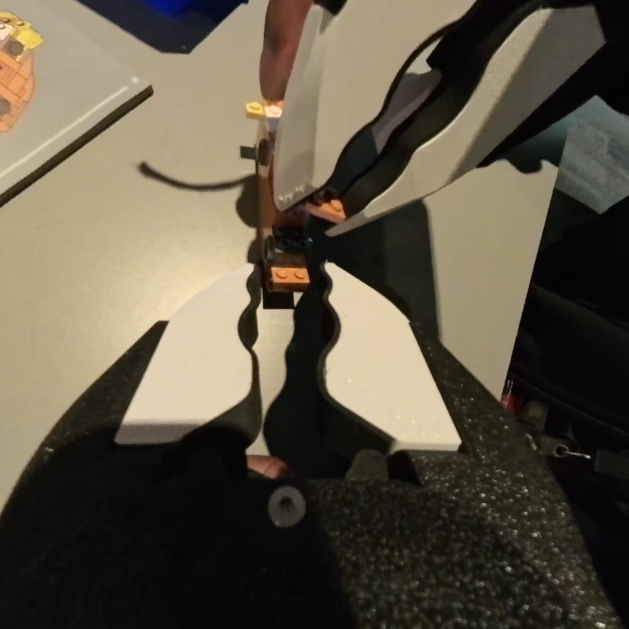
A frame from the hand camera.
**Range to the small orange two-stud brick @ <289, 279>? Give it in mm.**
131 mm.

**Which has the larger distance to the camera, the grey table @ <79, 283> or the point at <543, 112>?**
The grey table @ <79, 283>.

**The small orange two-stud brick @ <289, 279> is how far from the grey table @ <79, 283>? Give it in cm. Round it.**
9 cm.

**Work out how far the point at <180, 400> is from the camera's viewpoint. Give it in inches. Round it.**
3 in.

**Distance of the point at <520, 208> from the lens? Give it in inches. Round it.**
9 in.

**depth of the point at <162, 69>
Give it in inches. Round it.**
6 in.

